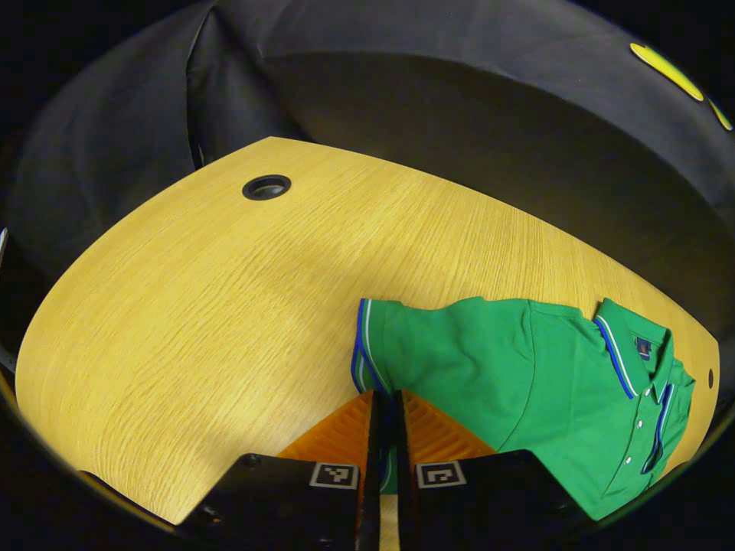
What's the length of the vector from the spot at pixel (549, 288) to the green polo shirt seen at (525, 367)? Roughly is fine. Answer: A straight line from the spot at pixel (549, 288) to the green polo shirt seen at (525, 367) would be 11 centimetres long.
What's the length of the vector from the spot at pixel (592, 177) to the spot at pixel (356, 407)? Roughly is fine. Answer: A straight line from the spot at pixel (592, 177) to the spot at pixel (356, 407) would be 32 centimetres long.
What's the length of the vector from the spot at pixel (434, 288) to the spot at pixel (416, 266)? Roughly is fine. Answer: A straight line from the spot at pixel (434, 288) to the spot at pixel (416, 266) would be 3 centimetres long.
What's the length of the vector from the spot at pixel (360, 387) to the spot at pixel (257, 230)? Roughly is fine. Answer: A straight line from the spot at pixel (360, 387) to the spot at pixel (257, 230) would be 18 centimetres long.
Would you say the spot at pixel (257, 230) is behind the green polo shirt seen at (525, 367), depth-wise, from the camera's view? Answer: yes
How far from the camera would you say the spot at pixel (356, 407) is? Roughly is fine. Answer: The range from the camera to the spot at pixel (356, 407) is 11 centimetres.
